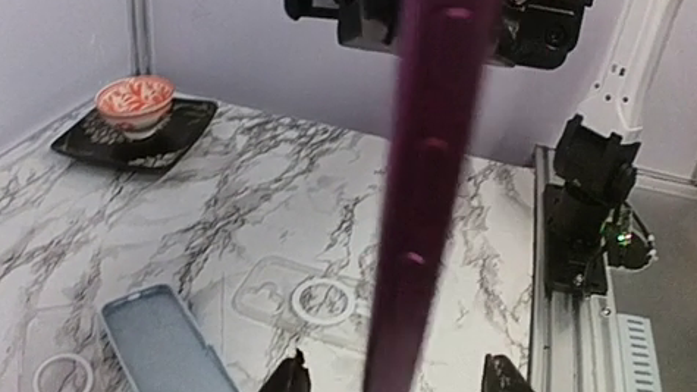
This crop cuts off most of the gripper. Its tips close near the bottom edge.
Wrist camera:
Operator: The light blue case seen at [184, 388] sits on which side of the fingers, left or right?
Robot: Left.
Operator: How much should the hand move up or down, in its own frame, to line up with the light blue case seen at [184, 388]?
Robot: Down by 23.4 centimetres.
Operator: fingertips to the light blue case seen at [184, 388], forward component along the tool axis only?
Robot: 14.7 centimetres.
